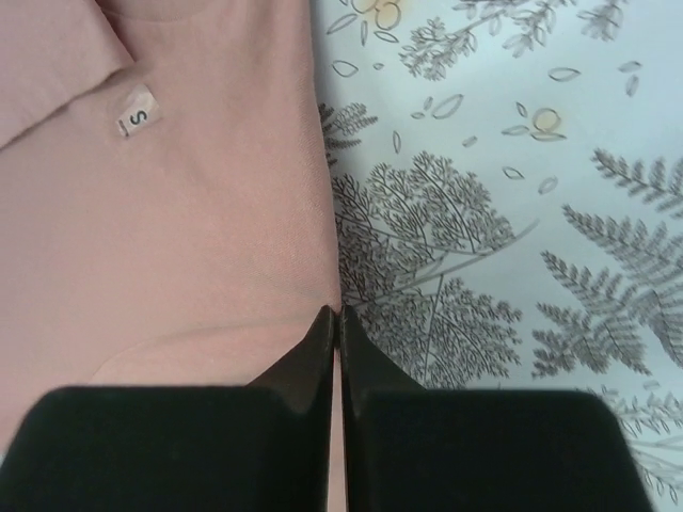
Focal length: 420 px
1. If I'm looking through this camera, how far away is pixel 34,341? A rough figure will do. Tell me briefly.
Looking through the camera, pixel 34,341 is about 9 in away.
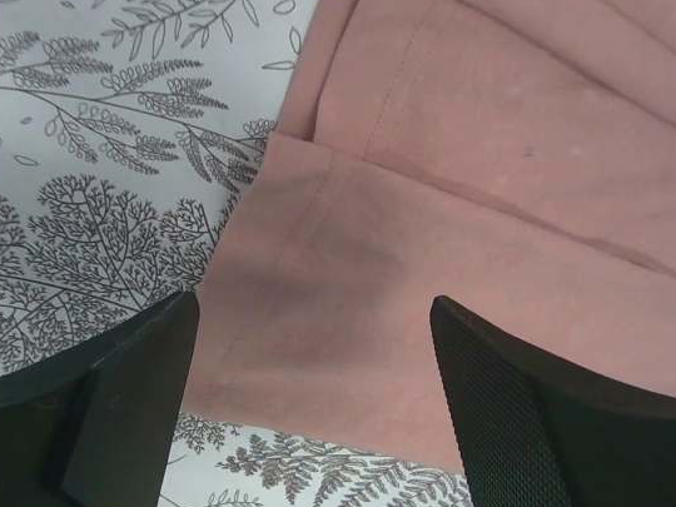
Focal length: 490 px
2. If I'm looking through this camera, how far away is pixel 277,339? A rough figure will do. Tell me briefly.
Looking through the camera, pixel 277,339 is about 7 in away.
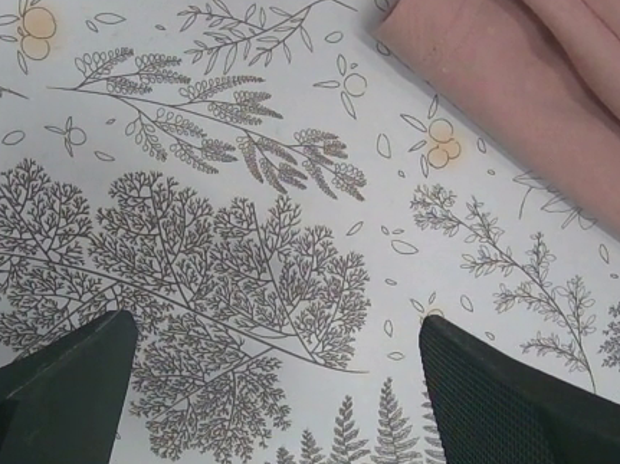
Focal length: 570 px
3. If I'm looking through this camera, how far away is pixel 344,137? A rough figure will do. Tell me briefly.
Looking through the camera, pixel 344,137 is about 8 in away.
